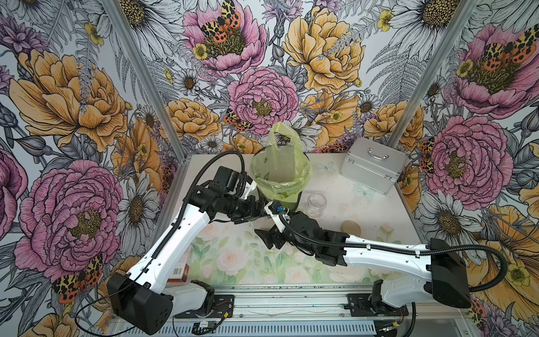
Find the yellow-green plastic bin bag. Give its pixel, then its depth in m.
(281, 169), 0.987 m
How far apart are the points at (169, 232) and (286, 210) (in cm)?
29.6
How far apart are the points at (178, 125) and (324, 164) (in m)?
0.817
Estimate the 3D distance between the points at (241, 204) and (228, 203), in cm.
4.6
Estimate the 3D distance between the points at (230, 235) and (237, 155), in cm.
44.6
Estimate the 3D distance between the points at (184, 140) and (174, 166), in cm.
15.3
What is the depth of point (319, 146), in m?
1.238
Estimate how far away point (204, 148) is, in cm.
125.0
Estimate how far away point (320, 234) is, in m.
0.577
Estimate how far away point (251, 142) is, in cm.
121.3
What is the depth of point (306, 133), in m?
1.168
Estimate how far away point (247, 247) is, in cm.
89.5
